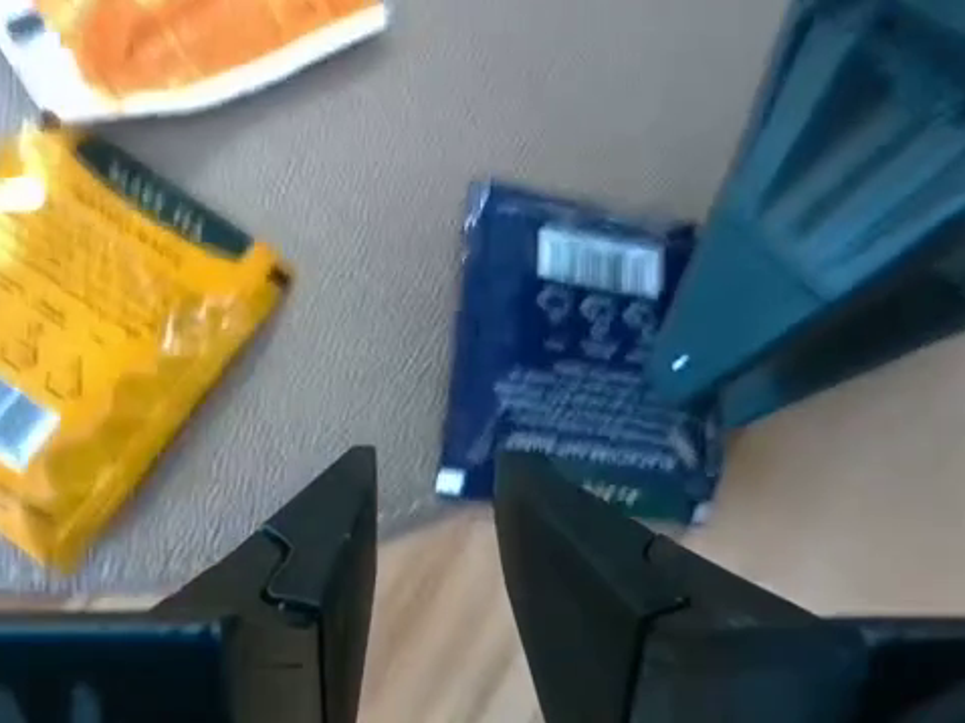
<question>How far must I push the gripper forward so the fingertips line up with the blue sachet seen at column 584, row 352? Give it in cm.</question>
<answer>4.8 centimetres</answer>
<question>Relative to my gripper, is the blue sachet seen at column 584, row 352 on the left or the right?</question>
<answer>right</answer>
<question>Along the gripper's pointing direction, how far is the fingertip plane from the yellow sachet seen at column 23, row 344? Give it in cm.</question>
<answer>3.0 centimetres</answer>
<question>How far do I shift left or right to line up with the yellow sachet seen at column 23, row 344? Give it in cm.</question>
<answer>left: 8.5 centimetres</answer>
